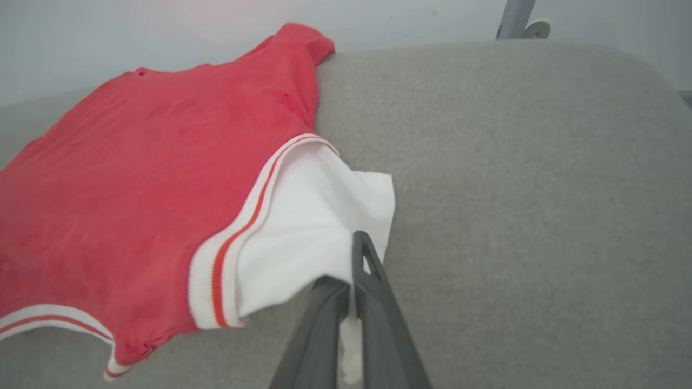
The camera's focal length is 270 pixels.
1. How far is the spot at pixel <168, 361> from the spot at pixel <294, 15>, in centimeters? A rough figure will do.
About 45 centimeters
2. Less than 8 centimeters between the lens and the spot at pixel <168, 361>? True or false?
False
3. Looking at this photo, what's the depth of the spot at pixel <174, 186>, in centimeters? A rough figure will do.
About 20 centimeters
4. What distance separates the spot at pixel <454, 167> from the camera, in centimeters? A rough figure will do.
About 21 centimeters
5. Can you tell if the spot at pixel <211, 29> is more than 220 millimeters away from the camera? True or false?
True
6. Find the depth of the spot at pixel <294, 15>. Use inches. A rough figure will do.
About 16 inches
